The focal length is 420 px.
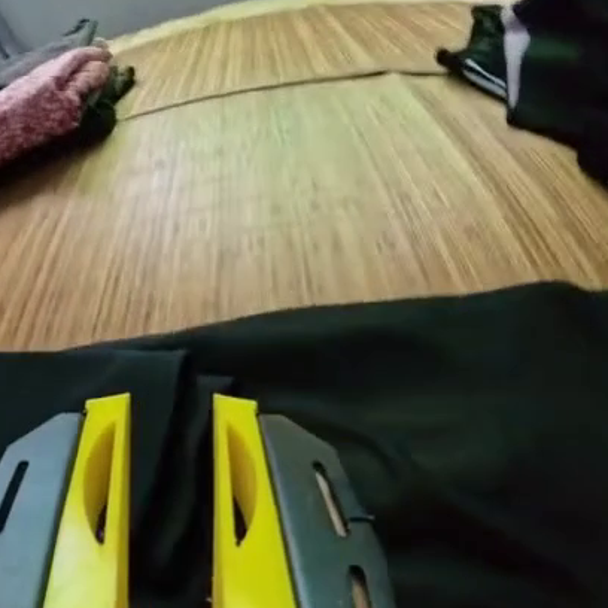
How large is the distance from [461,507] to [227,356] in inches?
7.50

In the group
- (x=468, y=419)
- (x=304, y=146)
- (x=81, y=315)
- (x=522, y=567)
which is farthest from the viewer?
(x=304, y=146)

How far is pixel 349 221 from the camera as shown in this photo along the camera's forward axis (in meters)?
0.469

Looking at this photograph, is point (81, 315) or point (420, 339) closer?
point (420, 339)

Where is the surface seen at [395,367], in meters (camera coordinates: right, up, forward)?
(0.064, -0.041, 0.291)

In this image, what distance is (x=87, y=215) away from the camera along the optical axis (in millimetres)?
553

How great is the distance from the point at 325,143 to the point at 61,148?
0.500 meters

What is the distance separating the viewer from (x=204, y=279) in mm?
430

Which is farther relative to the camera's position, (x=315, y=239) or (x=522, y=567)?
(x=315, y=239)

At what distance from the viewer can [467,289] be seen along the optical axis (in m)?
0.395

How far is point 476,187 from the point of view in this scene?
1.644ft

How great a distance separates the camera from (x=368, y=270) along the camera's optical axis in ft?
1.368

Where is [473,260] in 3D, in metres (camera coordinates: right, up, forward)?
(0.169, 0.049, 0.420)

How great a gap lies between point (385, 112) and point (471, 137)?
13.6cm

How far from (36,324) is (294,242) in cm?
30.9

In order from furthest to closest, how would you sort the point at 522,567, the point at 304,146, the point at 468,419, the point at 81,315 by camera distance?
the point at 304,146 > the point at 81,315 > the point at 468,419 > the point at 522,567

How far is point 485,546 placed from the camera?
19.9 cm

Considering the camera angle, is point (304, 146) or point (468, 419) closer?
point (468, 419)

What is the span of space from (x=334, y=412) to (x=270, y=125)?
513 mm

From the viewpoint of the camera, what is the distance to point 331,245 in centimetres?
44.6

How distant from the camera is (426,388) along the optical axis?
27.7 centimetres

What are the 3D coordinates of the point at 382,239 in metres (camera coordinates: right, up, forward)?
(0.082, 0.068, 0.447)

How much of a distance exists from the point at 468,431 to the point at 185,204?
1.396 feet
